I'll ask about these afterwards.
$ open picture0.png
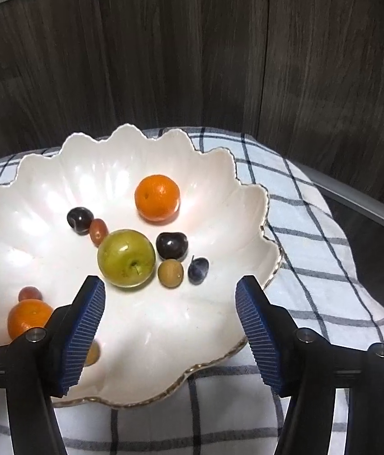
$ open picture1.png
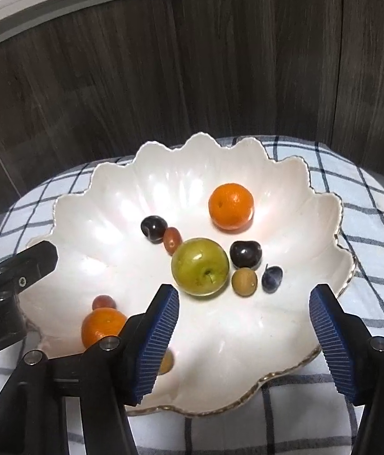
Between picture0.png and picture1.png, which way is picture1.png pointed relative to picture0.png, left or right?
Left

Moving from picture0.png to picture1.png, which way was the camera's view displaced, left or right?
Left

